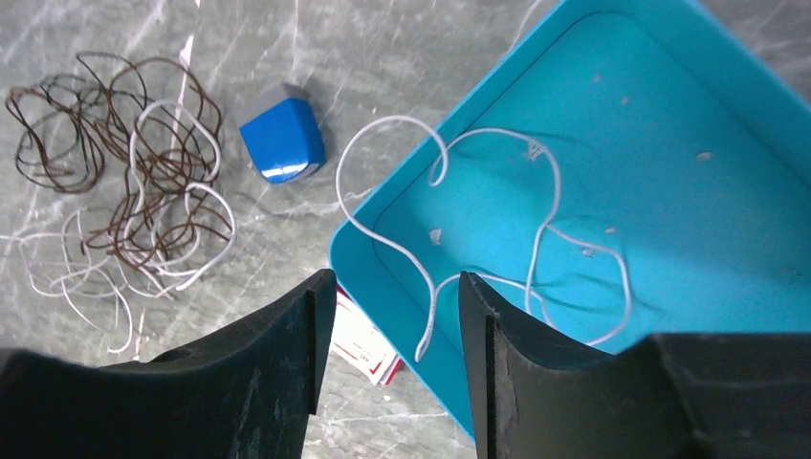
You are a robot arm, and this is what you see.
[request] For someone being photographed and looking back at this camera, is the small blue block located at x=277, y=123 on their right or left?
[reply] right
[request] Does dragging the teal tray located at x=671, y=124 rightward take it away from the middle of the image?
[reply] yes
